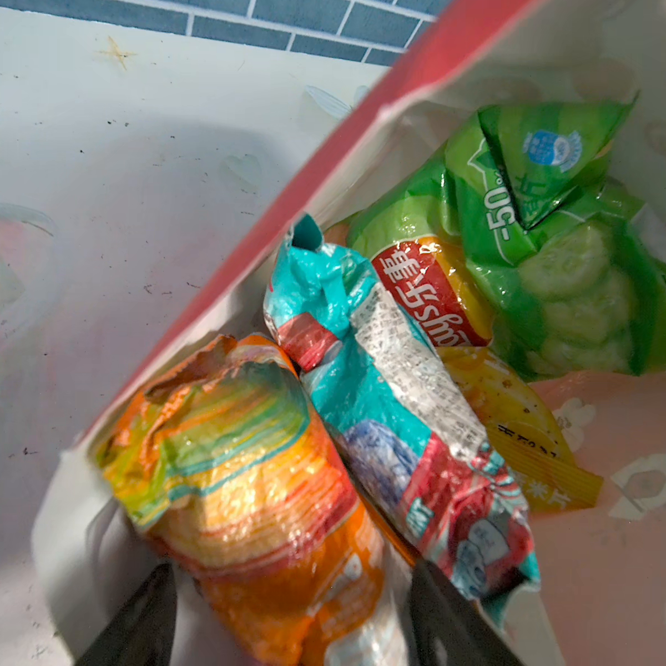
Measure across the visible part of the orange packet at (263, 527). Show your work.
True size ≈ 4.0 cm
Edge pixels: (187, 573), (348, 478)
Apparent size = √((348 − 187)² + (573 − 478)²) = 187 px
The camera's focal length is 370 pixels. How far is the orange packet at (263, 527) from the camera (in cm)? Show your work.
Depth = focal length × true size ÷ apparent size = 370 × 4.0 ÷ 187 = 7.9 cm
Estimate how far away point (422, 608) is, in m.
0.077
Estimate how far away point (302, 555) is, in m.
0.078
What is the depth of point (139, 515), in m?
0.075
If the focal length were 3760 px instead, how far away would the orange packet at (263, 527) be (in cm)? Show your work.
Depth = focal length × true size ÷ apparent size = 3760 × 4.0 ÷ 187 = 80.4 cm
